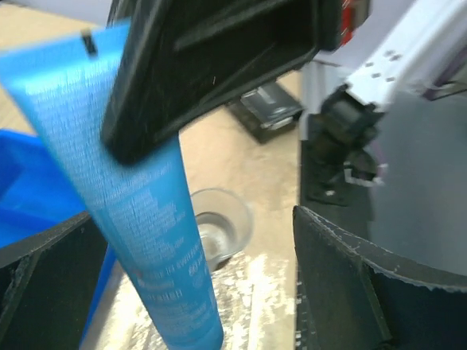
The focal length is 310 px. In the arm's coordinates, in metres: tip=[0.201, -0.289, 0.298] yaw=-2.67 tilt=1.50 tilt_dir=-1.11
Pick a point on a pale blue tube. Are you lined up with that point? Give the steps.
Pale blue tube: pixel (138, 204)
Spot straight below the gripper: (183, 326)
Offset right in the image ≈ -0.023 m
Offset up in the image ≈ -0.020 m (measured in the arm's xy plane; from this camera angle, the point appears above the landing spot)
Image right, in the arm's axes = (cos(yaw), sin(yaw)) = (cos(-2.67), sin(-2.67)) = (-0.891, -0.454)
Image up, in the arm's axes = (-sin(yaw), cos(yaw)) = (0.454, -0.891)
Move = offset right · image right + offset up · image up = -0.023 · (-0.891, -0.454) + (-0.020) · (0.454, -0.891) = (0.011, 0.028) m
Target = tip + move = (0.201, -0.289) + (0.011, 0.028) = (0.212, -0.261) m
Distance to move = √(0.011² + 0.028²) = 0.030 m
Lined up (within 0.02 m)? 0.030 ≥ 0.02, so no
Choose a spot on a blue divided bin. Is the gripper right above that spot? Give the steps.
Blue divided bin: pixel (15, 194)
Spot straight below the gripper: (183, 326)
Offset right in the image ≈ -0.246 m
Offset up in the image ≈ 0.159 m
Image right, in the arm's axes = (cos(yaw), sin(yaw)) = (cos(-2.67), sin(-2.67)) = (-0.891, -0.454)
Image up, in the arm's axes = (-sin(yaw), cos(yaw)) = (0.454, -0.891)
Move = offset right · image right + offset up · image up = -0.246 · (-0.891, -0.454) + 0.159 · (0.454, -0.891) = (0.291, -0.030) m
Target = tip + move = (0.201, -0.289) + (0.291, -0.030) = (0.492, -0.319) m
Distance to move = √(0.291² + (-0.030)²) = 0.293 m
Lined up (within 0.02 m)? 0.293 ≥ 0.02, so no
